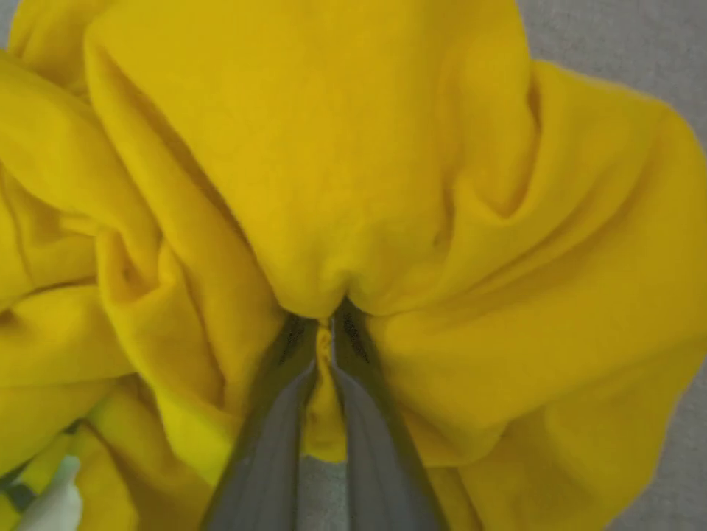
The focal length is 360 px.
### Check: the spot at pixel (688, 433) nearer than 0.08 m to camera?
no

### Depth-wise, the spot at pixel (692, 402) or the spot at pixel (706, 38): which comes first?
the spot at pixel (692, 402)

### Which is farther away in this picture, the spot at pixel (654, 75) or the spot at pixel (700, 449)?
the spot at pixel (654, 75)

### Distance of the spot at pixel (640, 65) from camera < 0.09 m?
no

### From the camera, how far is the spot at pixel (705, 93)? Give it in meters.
0.149 m

